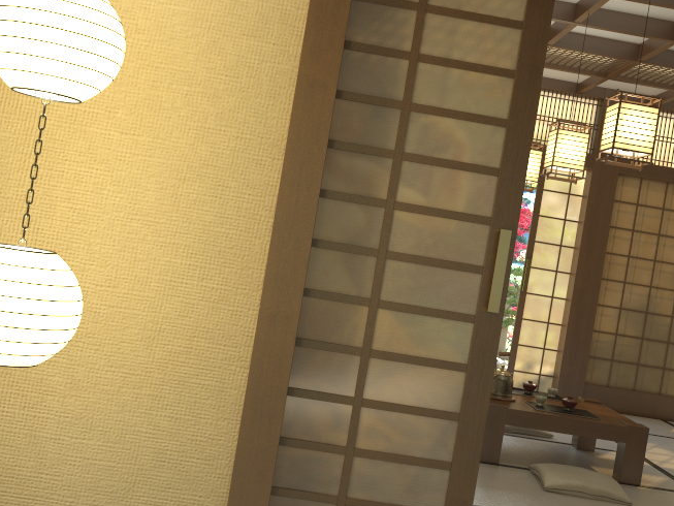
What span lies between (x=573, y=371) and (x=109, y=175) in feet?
20.7

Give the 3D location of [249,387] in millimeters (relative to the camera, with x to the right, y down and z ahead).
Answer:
(-297, 456, 3113)

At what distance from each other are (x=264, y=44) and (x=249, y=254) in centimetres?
72

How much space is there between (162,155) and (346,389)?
1052 mm

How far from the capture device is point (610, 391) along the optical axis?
8.59 m

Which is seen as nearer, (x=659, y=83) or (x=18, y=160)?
(x=18, y=160)

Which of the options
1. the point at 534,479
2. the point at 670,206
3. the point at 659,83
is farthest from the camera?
the point at 670,206

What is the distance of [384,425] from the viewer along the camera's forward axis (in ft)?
10.9

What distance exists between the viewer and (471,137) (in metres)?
3.31

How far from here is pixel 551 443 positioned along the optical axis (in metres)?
6.40

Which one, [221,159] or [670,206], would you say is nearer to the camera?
[221,159]

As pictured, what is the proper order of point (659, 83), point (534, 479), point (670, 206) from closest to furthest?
point (534, 479)
point (659, 83)
point (670, 206)

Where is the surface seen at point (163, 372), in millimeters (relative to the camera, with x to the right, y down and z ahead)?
(-592, 408, 3151)

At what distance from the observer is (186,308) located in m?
3.15

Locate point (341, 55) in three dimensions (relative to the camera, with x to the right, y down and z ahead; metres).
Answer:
(0.01, -0.67, 3.11)

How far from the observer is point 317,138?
3108 millimetres

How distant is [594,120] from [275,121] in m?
6.10

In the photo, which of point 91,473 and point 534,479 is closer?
point 91,473

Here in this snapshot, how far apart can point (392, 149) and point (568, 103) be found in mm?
5731

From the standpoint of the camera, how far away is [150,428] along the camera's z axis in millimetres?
3152

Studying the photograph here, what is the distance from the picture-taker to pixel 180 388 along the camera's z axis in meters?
3.16

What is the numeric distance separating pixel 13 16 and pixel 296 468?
5.98ft

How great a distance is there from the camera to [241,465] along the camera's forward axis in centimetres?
312
